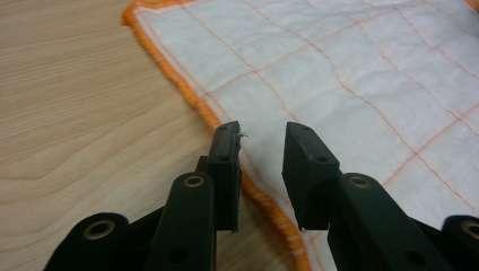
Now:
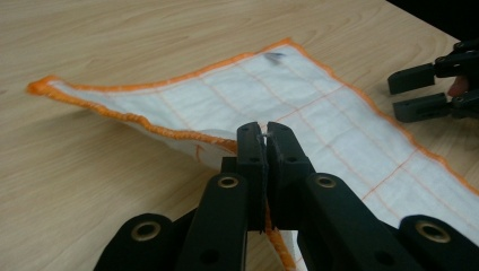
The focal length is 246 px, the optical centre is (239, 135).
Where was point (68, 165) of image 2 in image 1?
[115, 57]
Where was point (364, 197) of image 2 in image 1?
[463, 121]
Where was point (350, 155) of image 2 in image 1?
[443, 76]
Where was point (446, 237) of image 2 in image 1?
on the gripper
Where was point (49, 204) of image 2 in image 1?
[95, 90]
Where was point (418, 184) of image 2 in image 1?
out of view
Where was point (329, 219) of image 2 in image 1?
on the gripper
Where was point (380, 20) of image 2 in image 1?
out of view
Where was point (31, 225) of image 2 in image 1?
[77, 106]
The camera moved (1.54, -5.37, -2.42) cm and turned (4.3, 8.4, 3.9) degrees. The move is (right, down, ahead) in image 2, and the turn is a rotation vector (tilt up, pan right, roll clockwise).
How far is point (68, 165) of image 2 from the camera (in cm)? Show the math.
In image 1: (115, 57)
Lens distortion: small
Without the rotation = (115, 57) rotated by (-4.3, -8.4, -3.9) degrees = (64, 81)
Shift in y = 81 - 165 = -84 px
Pixels from centre = 81 - 135 = -54 px
Depth = (focal length · move down - pixels from centre · move ahead) / shift = (246 · (-5.37) - (-54) · (-2.42)) / (-84) = (-1321.02 - 130.68) / (-84) = -1451.7 / (-84) = 17.3 cm
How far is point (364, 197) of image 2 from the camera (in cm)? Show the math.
In image 1: (463, 121)
Lens distortion: small
Without the rotation = (463, 121) rotated by (-4.3, -8.4, -3.9) degrees = (403, 128)
Shift in y = 128 - 197 = -69 px
Pixels from centre = 128 - 135 = -7 px
Depth = (focal length · move down - pixels from centre · move ahead) / shift = (246 · (-5.37) - (-7) · (-2.42)) / (-69) = (-1321.02 - 16.94) / (-69) = -1337.96 / (-69) = 19.4 cm
